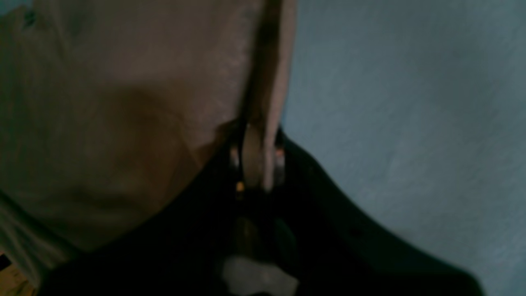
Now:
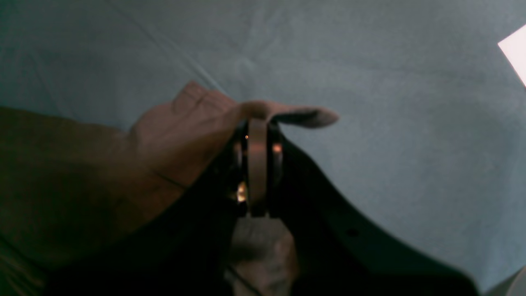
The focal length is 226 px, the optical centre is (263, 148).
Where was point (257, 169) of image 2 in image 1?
moved
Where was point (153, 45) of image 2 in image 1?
out of view
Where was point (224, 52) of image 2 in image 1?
out of view
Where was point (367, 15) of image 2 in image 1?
out of view
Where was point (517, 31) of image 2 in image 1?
out of view
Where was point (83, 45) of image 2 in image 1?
out of view
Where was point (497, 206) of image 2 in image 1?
out of view
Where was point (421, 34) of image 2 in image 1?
out of view
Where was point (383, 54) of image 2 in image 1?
out of view
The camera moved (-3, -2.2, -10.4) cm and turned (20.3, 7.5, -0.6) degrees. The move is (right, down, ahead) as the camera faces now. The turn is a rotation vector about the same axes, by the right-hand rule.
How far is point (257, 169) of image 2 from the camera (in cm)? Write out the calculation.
Same point in image 1: it moved, so can't triangulate
Depth by eye ≈ 9.2 cm
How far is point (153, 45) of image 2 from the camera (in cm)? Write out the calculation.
Same point in image 1: out of view, so can't triangulate
Depth by eye ≈ 24.1 cm
